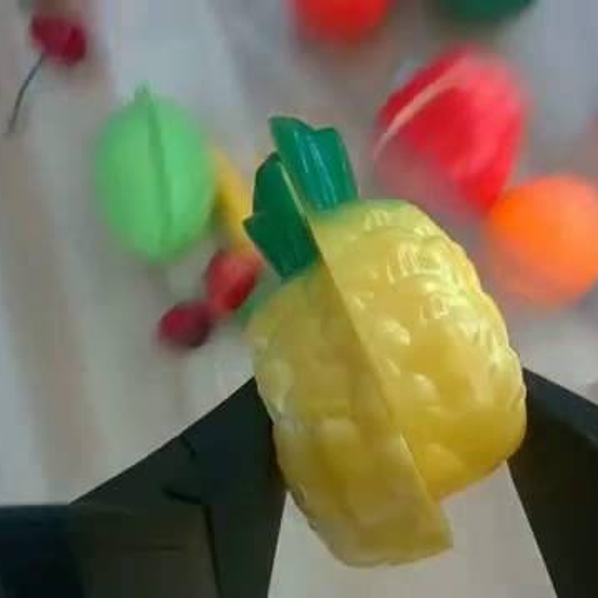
Hey, how wide's the red fruit at pixel (185,326)? -> 0.9 inches
Which is nearest the camera out of the red fruit at pixel (185,326) and the yellow toy pineapple? -> The yellow toy pineapple
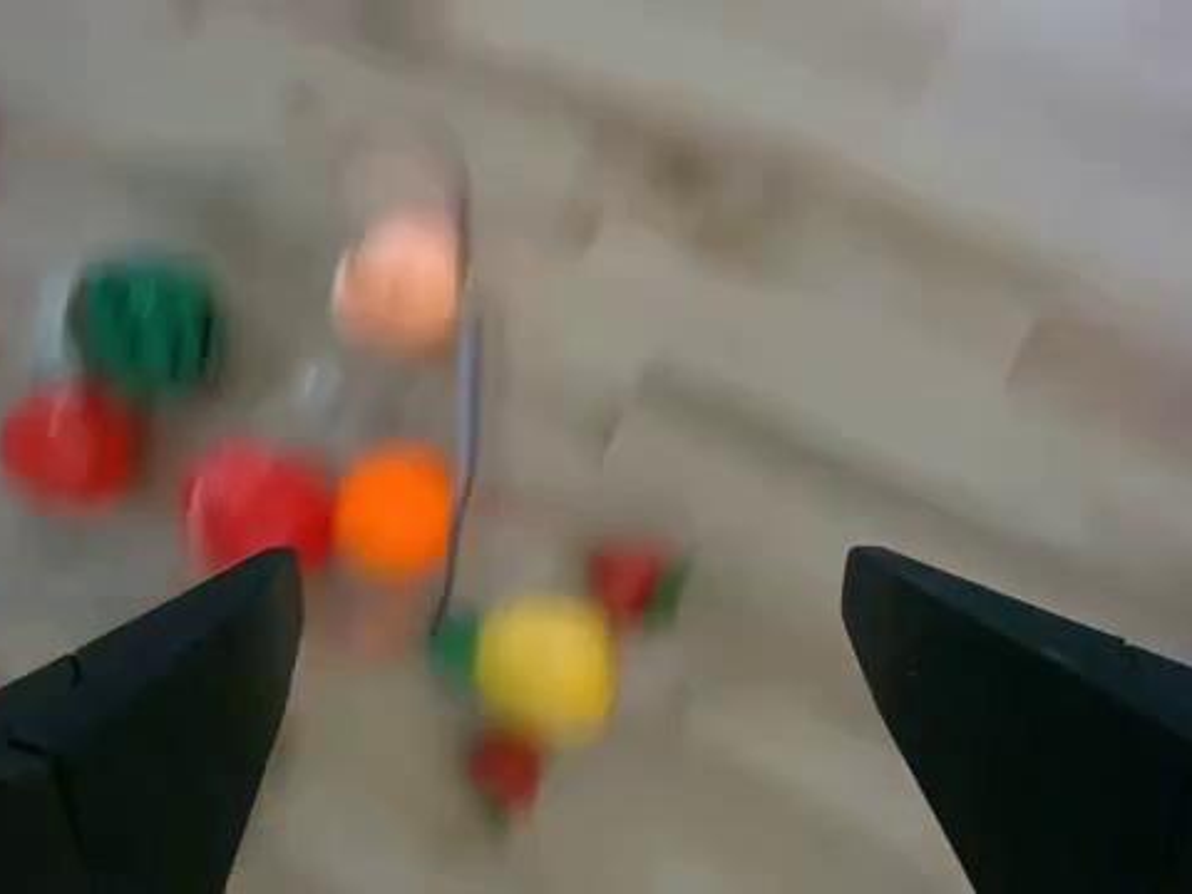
Hey, how wide's the yellow fruit at pixel (542,661)? -> 2.0 inches
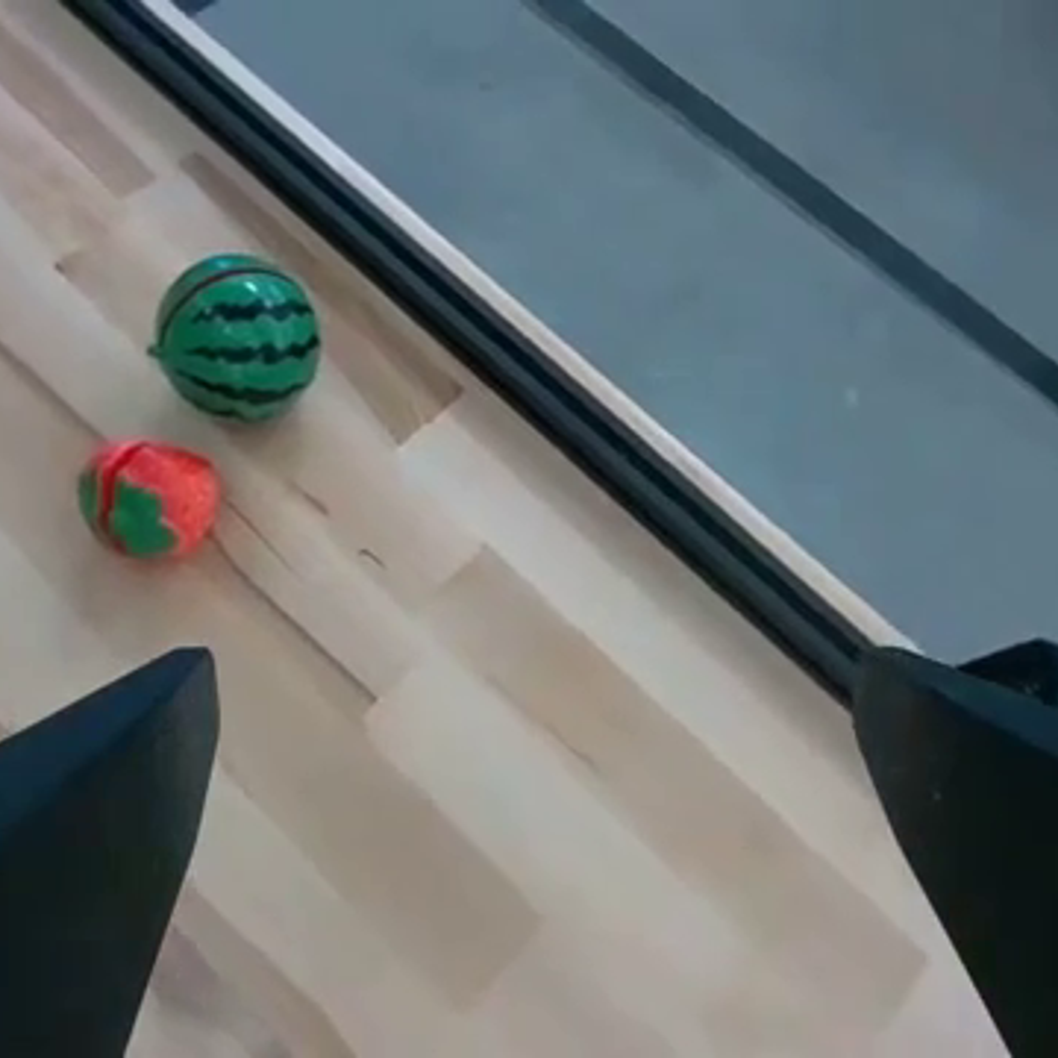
Hey, how wide's the striped melon at pixel (239,339)? -> 2.3 inches
